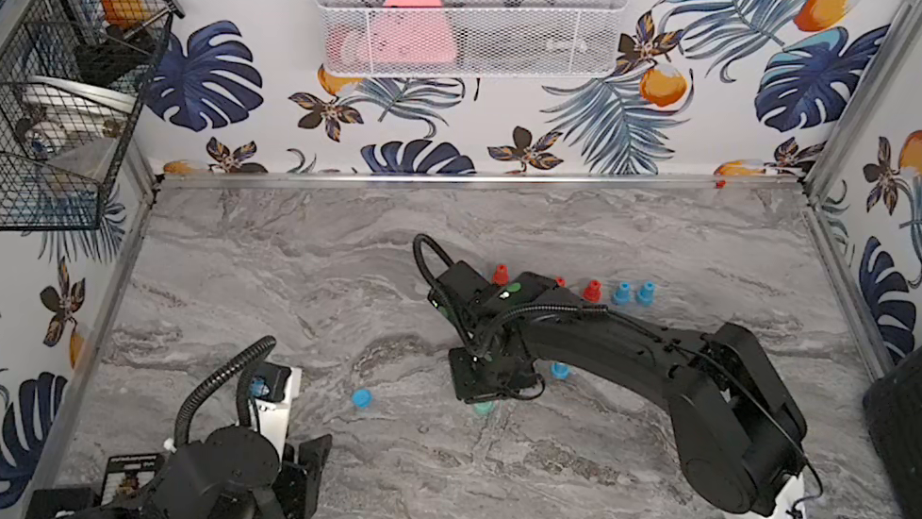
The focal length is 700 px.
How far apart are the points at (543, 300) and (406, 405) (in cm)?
35.3
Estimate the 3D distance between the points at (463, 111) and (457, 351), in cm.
46.0
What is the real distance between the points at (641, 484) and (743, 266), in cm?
42.6
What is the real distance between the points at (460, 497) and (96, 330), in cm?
63.4
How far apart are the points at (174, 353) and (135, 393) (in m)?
0.075
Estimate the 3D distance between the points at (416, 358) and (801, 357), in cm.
56.1
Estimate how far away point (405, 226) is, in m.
1.182
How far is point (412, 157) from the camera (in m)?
1.261
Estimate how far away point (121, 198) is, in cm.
120.7
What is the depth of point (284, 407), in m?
0.605
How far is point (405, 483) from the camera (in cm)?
90.5
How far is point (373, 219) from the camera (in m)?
1.192
